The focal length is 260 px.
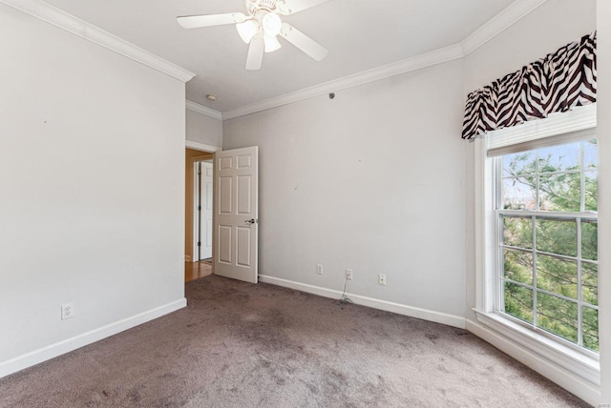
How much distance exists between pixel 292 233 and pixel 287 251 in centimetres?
26

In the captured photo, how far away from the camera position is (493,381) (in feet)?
5.64

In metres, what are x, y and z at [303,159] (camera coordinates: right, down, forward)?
(-0.03, -0.58, 3.41)

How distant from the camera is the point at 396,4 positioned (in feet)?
6.21

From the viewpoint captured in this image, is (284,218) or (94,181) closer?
(94,181)

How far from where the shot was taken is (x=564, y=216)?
1.72m

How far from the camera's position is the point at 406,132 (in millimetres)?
2680

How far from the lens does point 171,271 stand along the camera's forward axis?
2.80m

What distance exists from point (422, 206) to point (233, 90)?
105 inches

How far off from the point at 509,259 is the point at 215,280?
355 centimetres

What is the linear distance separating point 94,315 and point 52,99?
176cm

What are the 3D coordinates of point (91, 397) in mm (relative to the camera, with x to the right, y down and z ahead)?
(-1305, 1177, 1581)

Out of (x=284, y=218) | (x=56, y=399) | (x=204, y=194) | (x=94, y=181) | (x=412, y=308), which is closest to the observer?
(x=56, y=399)

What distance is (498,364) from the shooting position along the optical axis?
189cm

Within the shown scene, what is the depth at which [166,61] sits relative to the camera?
265 centimetres

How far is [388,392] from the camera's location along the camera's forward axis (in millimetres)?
1636

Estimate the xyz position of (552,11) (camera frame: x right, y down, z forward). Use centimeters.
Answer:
(161, -126, 170)

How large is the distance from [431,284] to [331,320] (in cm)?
105

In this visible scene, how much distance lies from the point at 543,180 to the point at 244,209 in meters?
3.27

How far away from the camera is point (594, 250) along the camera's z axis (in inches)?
61.9

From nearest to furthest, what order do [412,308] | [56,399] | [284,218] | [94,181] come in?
[56,399] → [94,181] → [412,308] → [284,218]

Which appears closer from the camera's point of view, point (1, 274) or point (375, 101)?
point (1, 274)
